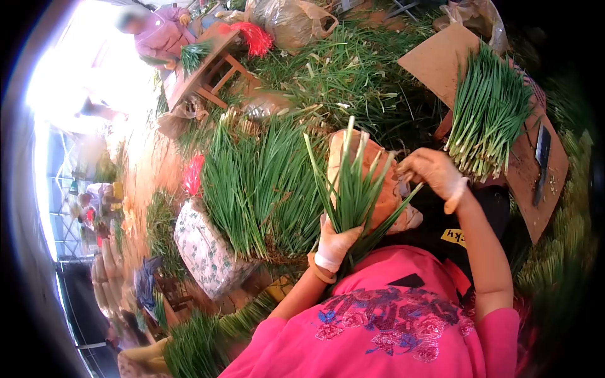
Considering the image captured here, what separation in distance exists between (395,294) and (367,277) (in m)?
0.075

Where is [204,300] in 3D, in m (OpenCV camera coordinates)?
(-0.795, 0.837, 1.134)

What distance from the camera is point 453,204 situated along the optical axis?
0.232 m

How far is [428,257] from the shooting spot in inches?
12.95

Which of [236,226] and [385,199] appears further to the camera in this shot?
[236,226]

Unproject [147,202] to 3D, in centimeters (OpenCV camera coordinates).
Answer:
(-172.0, 13.4, 151.3)

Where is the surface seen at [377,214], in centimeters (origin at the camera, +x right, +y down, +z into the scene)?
(15.2, 5.6, 41.2)

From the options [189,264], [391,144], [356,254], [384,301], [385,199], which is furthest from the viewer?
[189,264]

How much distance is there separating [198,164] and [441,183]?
4.307 ft

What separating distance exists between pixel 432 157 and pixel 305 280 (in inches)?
12.62

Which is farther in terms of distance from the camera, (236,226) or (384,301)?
(236,226)

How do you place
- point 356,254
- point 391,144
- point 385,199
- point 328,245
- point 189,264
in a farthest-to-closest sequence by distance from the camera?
point 189,264 → point 391,144 → point 385,199 → point 356,254 → point 328,245

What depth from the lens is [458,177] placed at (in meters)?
0.237

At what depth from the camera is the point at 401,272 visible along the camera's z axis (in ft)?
0.933

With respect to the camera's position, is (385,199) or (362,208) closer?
(362,208)

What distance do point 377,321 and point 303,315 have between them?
0.099m

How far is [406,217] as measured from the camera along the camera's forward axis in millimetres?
435

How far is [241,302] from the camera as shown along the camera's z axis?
101.2 cm

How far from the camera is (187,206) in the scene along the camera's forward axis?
2.867 ft

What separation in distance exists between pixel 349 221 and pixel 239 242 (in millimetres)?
589

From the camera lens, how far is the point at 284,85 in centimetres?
85.8

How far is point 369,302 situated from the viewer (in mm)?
220

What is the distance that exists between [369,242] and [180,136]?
164.0 centimetres
